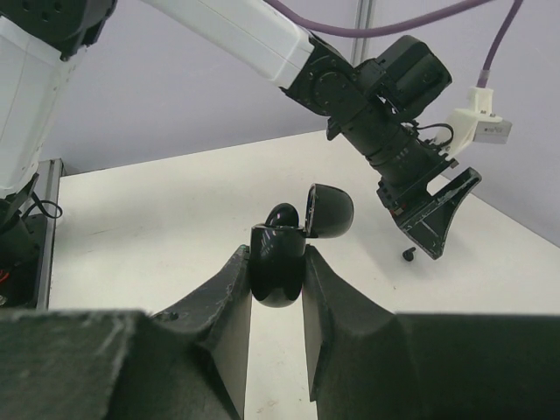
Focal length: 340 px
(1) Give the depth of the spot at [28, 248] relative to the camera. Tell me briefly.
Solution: Somewhere near 18.1 inches.
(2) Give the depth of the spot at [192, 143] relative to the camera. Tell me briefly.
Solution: Somewhere near 32.1 inches.
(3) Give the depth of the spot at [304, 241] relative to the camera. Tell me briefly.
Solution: Somewhere near 4.9 inches.
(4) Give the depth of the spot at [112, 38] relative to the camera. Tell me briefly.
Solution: Somewhere near 24.9 inches.
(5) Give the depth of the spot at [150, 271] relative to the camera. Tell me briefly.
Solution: Somewhere near 18.1 inches.
